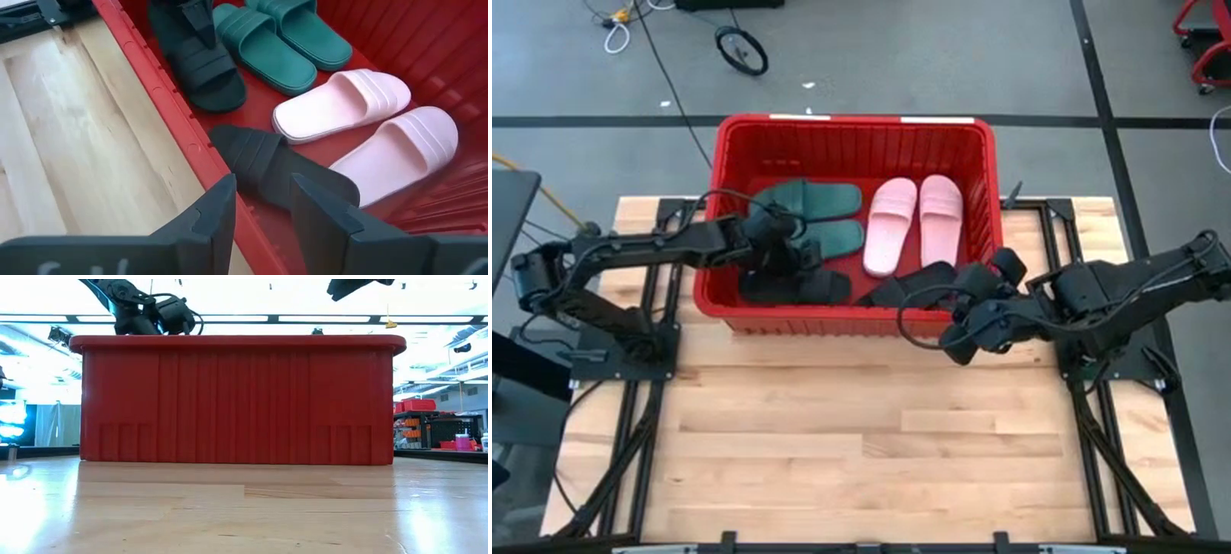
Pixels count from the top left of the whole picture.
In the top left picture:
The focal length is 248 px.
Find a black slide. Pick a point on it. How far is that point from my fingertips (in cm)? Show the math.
Where the fingertips would meet: at (266, 180), depth ≈ 10.9 cm
Black slide: at (282, 169), depth ≈ 34.6 cm
Forward = object depth − fingertip depth = 34.6 − 10.9 = 23.7 cm
Right of the fingertips ≈ 4.5 cm
Down from the fingertips ≈ 2.4 cm
Total distance = √(forward² + right² + down²) = √(23.7² + 4.5² + 2.4²) = 24.2 cm
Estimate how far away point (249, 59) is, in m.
0.459
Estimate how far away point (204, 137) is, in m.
0.204
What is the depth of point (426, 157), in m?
0.376
